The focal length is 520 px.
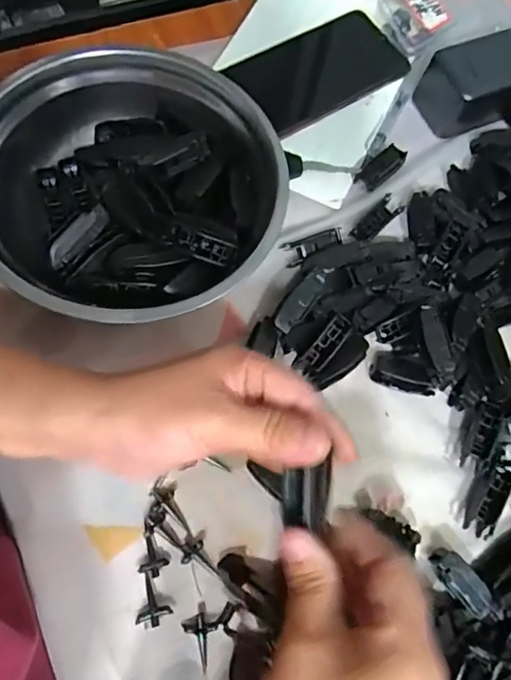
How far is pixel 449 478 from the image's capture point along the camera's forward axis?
1.168ft

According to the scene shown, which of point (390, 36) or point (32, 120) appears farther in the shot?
point (390, 36)

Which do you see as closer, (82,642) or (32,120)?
(82,642)

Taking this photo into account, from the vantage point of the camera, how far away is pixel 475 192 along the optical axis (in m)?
0.41

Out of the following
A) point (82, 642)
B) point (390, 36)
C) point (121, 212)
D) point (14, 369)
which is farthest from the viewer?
point (390, 36)

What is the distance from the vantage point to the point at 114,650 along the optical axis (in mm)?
295

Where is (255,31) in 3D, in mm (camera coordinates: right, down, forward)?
(0, -263, 446)

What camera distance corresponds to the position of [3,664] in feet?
0.78

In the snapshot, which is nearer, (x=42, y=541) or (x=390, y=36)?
(x=42, y=541)

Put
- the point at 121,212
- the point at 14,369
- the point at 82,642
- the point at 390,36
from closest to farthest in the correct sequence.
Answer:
the point at 14,369 < the point at 82,642 < the point at 121,212 < the point at 390,36

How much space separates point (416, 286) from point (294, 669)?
0.27 metres

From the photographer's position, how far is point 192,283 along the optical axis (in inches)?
13.08

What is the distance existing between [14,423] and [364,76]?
41.0cm

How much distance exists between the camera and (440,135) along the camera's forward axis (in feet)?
1.47

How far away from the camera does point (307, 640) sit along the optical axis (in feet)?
0.66

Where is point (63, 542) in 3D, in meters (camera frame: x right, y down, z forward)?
(-0.113, 0.119, 0.308)

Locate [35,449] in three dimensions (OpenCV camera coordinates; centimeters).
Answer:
(-10.9, 5.4, 25.8)

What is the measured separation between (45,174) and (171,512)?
251 mm

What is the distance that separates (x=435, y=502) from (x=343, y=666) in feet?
0.59

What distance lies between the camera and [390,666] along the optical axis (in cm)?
18.9

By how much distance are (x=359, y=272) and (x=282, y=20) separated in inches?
9.51

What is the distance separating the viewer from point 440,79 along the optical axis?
426 millimetres

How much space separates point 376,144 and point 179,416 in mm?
307
